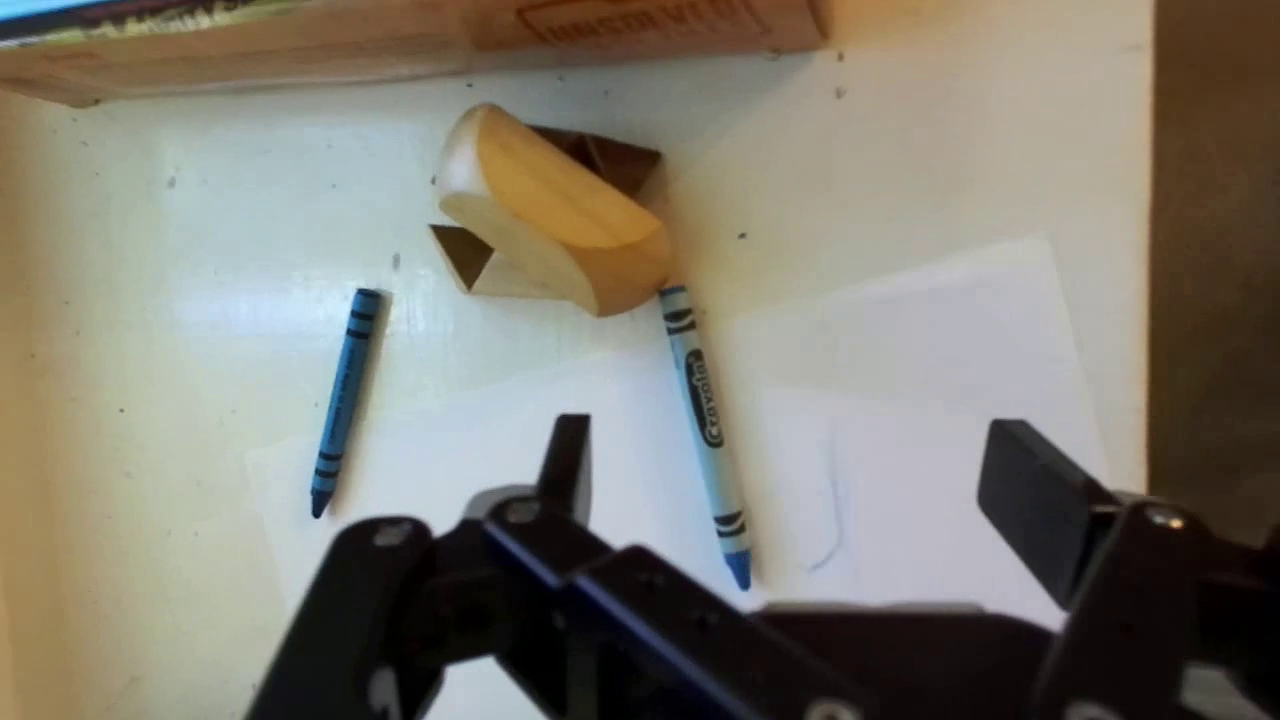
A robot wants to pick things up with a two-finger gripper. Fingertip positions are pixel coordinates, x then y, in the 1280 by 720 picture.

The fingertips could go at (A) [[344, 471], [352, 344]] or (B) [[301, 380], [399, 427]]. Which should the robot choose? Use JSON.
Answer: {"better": "B", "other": "too_narrow"}

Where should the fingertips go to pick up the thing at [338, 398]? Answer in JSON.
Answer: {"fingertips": [[316, 394], [380, 422]]}

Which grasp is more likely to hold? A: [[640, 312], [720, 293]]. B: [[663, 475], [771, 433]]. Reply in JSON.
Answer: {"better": "B", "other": "blocked"}

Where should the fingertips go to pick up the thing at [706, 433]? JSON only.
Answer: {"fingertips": [[664, 447], [764, 427]]}

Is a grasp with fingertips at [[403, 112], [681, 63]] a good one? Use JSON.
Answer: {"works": false, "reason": "slips"}

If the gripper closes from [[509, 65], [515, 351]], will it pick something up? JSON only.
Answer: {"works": false, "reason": "blocked"}

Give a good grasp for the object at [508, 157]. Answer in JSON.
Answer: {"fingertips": [[533, 329], [590, 106]]}

